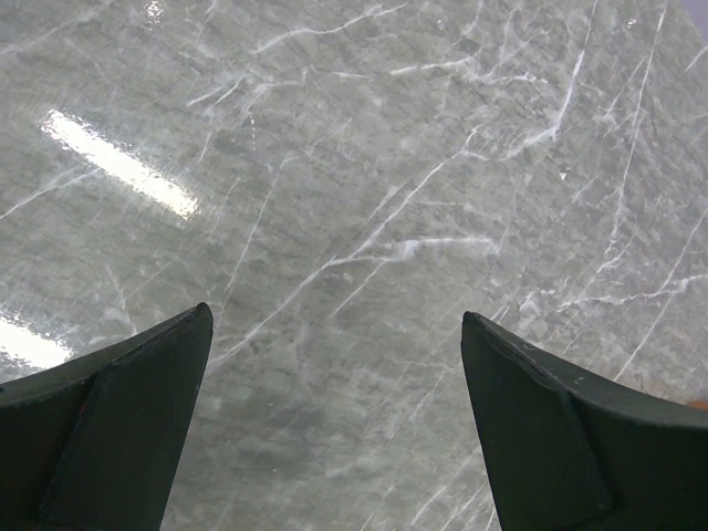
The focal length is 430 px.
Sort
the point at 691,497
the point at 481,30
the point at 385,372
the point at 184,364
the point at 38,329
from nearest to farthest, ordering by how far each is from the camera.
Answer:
the point at 691,497 < the point at 184,364 < the point at 38,329 < the point at 385,372 < the point at 481,30

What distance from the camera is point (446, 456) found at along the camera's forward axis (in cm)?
34.5

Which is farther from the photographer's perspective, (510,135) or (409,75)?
(510,135)

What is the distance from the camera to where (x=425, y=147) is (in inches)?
13.14

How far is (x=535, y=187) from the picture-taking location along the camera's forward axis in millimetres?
387

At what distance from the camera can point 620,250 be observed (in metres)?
0.442

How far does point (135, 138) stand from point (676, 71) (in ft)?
1.863

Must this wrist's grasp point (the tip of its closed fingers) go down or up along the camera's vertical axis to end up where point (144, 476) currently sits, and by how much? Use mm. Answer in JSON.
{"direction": "down", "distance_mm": 32}

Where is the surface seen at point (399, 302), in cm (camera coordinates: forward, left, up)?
(32.4, -3.6, -2.6)

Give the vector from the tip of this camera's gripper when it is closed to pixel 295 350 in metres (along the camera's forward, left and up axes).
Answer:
(0.140, 0.032, -0.037)

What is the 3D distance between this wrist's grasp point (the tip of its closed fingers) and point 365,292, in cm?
16.3

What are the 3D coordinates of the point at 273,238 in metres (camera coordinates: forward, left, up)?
(0.282, 0.051, 0.019)

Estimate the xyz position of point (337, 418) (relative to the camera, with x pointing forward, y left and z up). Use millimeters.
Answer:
(303, 10, -105)

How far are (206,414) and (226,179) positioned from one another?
0.145 meters

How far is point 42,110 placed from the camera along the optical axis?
22.6 cm

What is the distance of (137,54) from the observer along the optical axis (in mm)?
246

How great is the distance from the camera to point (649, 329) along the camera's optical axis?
0.466 metres

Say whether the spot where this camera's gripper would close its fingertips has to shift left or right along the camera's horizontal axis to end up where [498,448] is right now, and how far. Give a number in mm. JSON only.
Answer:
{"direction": "right", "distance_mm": 44}

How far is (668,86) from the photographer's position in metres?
0.480

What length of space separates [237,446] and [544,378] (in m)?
0.234

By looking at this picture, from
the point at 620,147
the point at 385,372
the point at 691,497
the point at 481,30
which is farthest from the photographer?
the point at 620,147

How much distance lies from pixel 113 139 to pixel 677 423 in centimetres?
27.2

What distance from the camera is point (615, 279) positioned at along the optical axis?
1.443ft

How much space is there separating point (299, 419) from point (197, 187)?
0.164 m

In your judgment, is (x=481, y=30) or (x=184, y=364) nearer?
(x=184, y=364)

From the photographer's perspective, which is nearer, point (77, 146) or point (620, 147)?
point (77, 146)
